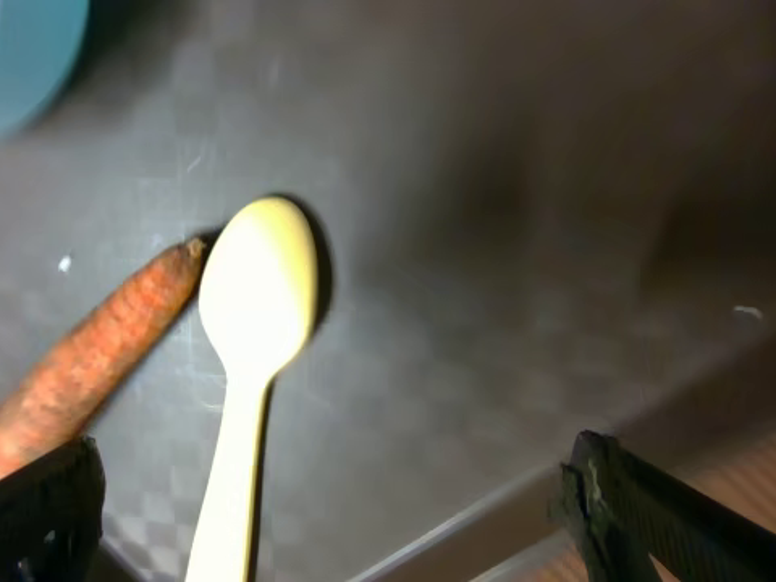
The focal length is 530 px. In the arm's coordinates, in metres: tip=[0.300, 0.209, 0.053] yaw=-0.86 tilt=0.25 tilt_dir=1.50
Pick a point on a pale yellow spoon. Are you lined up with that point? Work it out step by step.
Pale yellow spoon: pixel (259, 272)
Going straight down, the gripper lands at: (363, 356)
Gap right in the picture: about -0.030 m
Gap up in the picture: about 0.025 m
Picture right, in the arm's axes = (cos(yaw), sin(yaw)) = (cos(-0.86), sin(-0.86)) = (0.652, -0.758)
Picture up, in the arm's axes = (-sin(yaw), cos(yaw)) = (0.758, 0.652)
Move = gap right * picture right + gap up * picture up = -0.030 * (0.652, -0.758) + 0.025 * (0.758, 0.652) = (-0.001, 0.039) m
Goal = tip + move = (0.300, 0.209) + (-0.001, 0.039) = (0.299, 0.248) m
Length of the move = sqrt((-0.001)^2 + 0.039^2) = 0.039 m
Lined up (within 0.02 m)? 0.039 >= 0.02, so no
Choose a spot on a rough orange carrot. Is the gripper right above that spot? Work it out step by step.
Rough orange carrot: pixel (44, 413)
Going straight down, the gripper lands at: (363, 356)
Gap right in the picture: about -0.098 m
Gap up in the picture: about -0.021 m
Picture right, in the arm's axes = (cos(yaw), sin(yaw)) = (cos(-0.86), sin(-0.86)) = (0.652, -0.758)
Picture up, in the arm's axes = (-sin(yaw), cos(yaw)) = (0.758, 0.652)
Move = gap right * picture right + gap up * picture up = -0.098 * (0.652, -0.758) + (-0.021) * (0.758, 0.652) = (-0.080, 0.061) m
Goal = tip + move = (0.300, 0.209) + (-0.080, 0.061) = (0.220, 0.270) m
Length of the move = sqrt((-0.080)^2 + 0.061^2) = 0.101 m
Lined up (within 0.02 m)? 0.101 >= 0.02, so no
